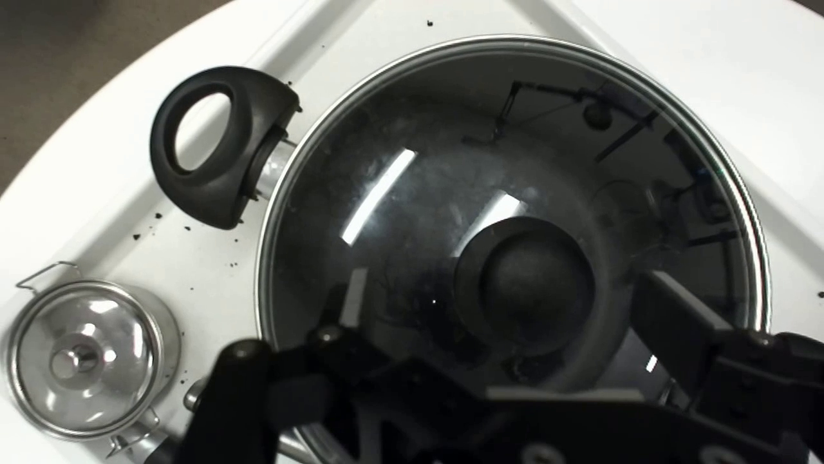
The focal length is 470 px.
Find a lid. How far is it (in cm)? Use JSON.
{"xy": [81, 353], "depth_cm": 29.5}
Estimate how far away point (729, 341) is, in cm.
11.7
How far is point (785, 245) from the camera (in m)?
0.34
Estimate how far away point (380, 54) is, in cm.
36.8
